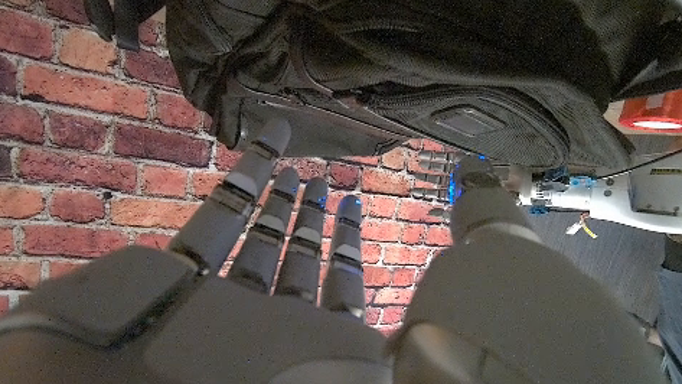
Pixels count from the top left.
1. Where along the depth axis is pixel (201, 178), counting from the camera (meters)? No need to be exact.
Pixel (201, 178) is at a depth of 0.72 meters.
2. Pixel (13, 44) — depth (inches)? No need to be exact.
Relative to the camera, pixel (13, 44) sits at a depth of 21 inches.
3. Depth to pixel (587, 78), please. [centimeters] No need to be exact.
Pixel (587, 78) has a depth from the camera of 21 centimeters.
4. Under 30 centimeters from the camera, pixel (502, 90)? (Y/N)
Y
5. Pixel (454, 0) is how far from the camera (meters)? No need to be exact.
Looking through the camera, pixel (454, 0) is about 0.16 meters away.
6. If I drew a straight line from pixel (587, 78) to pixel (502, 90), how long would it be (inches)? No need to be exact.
The real-world distance between pixel (587, 78) and pixel (502, 90) is approximately 2 inches.
